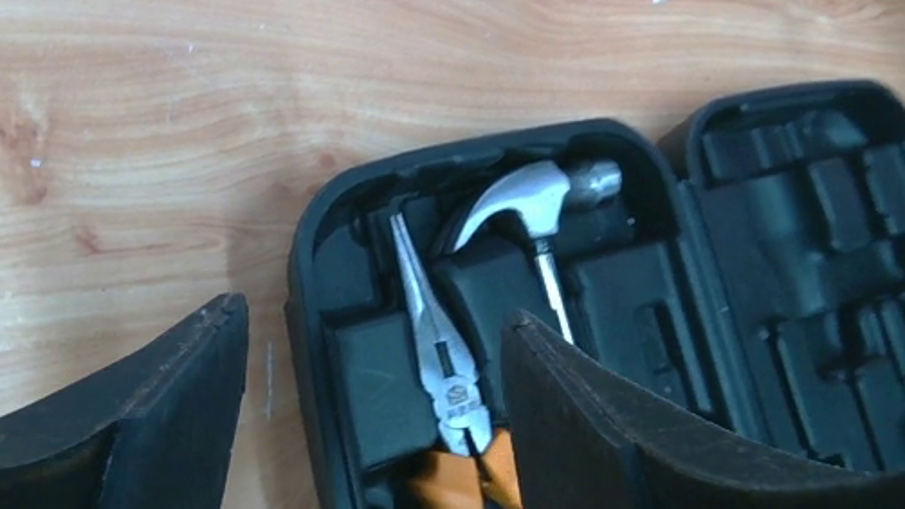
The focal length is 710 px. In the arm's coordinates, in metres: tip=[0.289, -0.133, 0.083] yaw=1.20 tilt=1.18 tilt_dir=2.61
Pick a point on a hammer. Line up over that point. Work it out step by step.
Hammer: pixel (538, 190)
Going straight down, the gripper lands at: (314, 340)
Gap right in the image: about 0.074 m
Gap up in the image: about 0.055 m
Image right, in the arm's axes = (cos(yaw), sin(yaw)) = (cos(1.20), sin(1.20)) = (0.362, 0.932)
Image up, in the arm's axes = (-sin(yaw), cos(yaw)) = (-0.932, 0.362)
Move = gap right * image right + gap up * image up = 0.074 * (0.362, 0.932) + 0.055 * (-0.932, 0.362) = (-0.024, 0.089) m
Goal = tip + move = (0.289, -0.133) + (-0.024, 0.089) = (0.265, -0.044) m
Length of the move = sqrt((-0.024)^2 + 0.089^2) = 0.092 m
Lined up before moving (within 0.02 m)? 0.092 >= 0.02, so no
